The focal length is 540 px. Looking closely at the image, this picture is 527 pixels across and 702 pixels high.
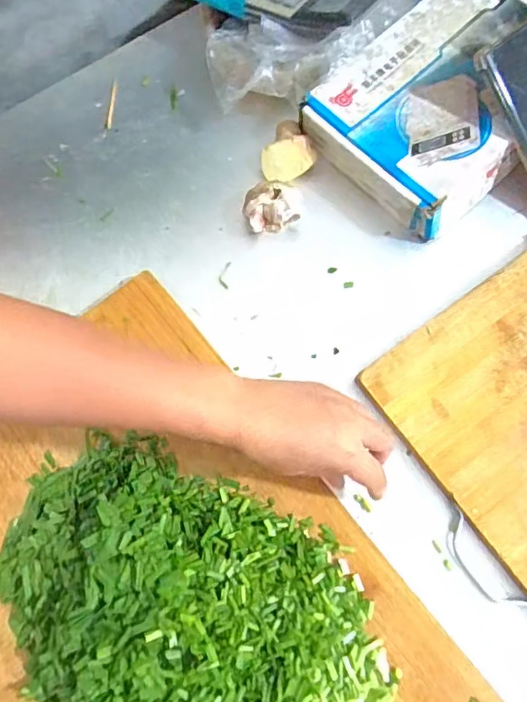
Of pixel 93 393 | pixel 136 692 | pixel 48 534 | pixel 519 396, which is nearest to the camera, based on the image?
pixel 93 393

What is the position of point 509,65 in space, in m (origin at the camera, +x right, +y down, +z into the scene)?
(0.213, -0.247, 0.465)

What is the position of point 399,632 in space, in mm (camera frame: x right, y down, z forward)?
(101, 209, 404)

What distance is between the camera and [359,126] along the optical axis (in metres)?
0.49

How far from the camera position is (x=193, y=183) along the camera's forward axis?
21.07 inches

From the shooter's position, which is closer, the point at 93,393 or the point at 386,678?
the point at 93,393

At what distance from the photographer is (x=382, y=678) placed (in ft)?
1.28

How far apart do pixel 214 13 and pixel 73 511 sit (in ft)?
1.55

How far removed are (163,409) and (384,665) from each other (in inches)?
9.78

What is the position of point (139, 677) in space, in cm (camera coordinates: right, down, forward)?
(-8.3, 21.8, 36.2)

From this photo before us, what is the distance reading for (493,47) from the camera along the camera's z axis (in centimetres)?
45.0

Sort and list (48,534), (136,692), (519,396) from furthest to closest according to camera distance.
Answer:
(519,396) → (48,534) → (136,692)

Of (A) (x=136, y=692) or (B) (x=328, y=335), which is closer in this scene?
(A) (x=136, y=692)

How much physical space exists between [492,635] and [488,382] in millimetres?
194

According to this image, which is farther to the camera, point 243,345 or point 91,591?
point 243,345

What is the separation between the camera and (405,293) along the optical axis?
49.1 cm

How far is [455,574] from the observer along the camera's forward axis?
42.7cm

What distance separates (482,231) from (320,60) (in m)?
0.22

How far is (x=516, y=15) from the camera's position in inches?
19.87

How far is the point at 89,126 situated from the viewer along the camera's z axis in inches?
21.70

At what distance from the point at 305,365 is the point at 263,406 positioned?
0.404ft

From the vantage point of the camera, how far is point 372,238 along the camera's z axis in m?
0.51

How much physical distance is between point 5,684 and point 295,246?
16.70 inches
